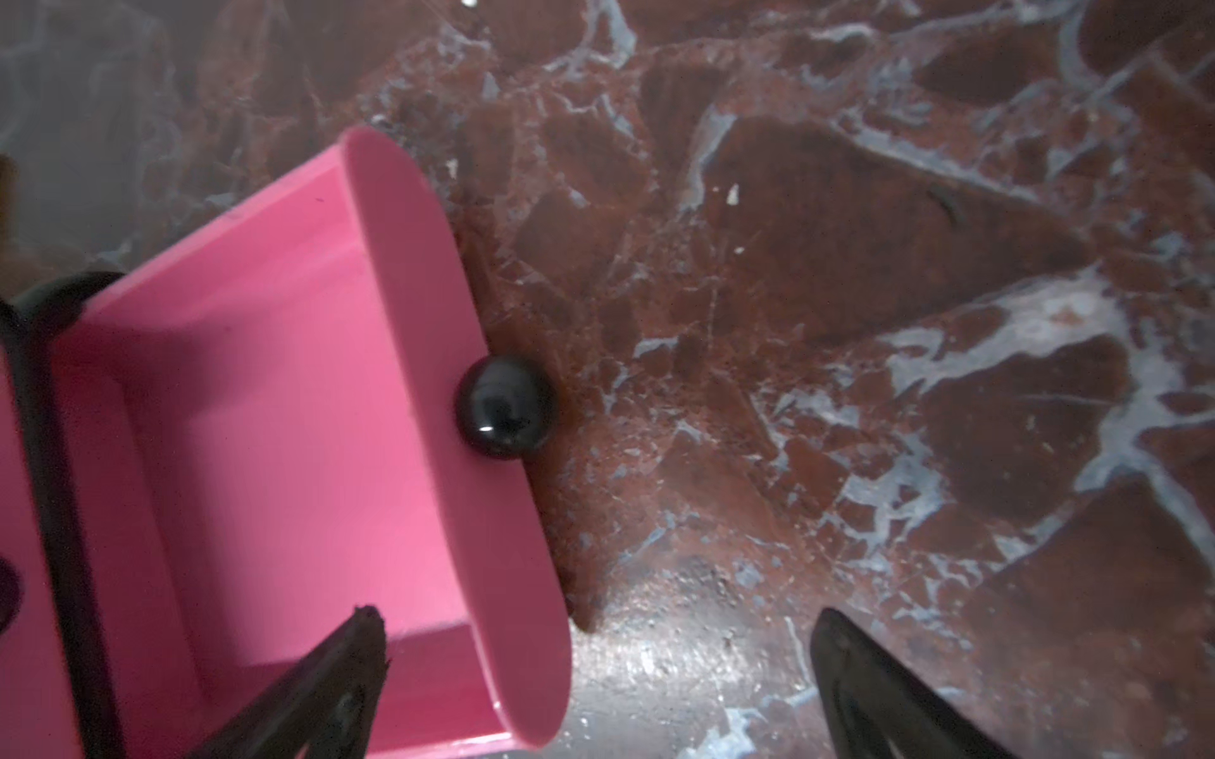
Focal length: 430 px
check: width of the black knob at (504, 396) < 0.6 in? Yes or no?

no

